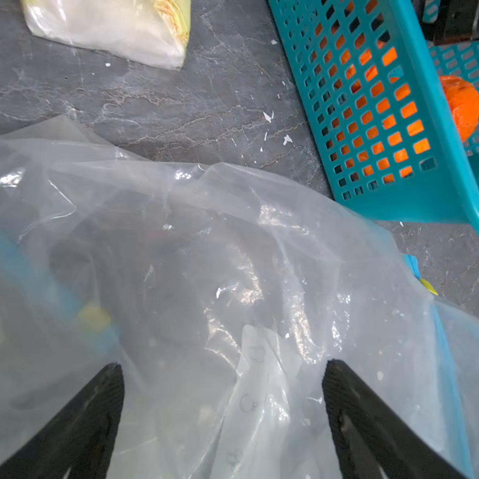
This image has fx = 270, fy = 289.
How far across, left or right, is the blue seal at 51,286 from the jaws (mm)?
87mm to the left

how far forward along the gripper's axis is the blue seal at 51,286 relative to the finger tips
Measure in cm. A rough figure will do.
about 5cm

